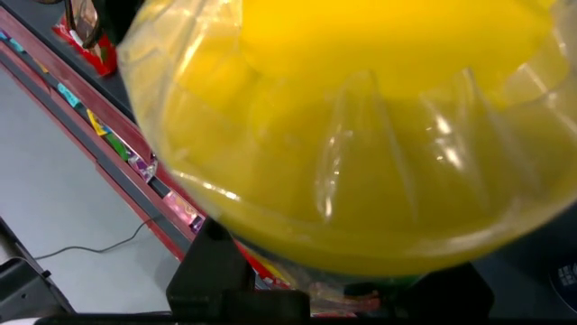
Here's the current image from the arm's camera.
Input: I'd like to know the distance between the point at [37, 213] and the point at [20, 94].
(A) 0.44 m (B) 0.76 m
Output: (B)
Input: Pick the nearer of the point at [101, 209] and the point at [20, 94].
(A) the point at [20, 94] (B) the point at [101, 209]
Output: (B)
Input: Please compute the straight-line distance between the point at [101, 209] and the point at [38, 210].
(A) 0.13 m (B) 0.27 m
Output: (B)
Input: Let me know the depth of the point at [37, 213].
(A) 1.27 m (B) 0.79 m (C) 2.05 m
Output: (A)
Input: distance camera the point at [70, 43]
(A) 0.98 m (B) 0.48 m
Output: (B)
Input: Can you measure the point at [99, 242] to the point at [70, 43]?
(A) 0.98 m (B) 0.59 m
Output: (A)
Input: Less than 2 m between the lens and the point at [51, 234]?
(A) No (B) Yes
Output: (B)
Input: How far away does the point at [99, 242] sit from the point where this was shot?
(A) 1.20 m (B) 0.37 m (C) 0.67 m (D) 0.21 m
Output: (A)
